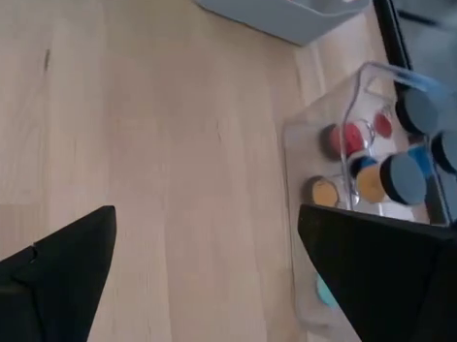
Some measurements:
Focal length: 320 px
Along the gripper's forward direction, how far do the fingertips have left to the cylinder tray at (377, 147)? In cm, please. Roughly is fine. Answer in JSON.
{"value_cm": 23}

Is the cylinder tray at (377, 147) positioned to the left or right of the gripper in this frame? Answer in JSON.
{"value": "right"}

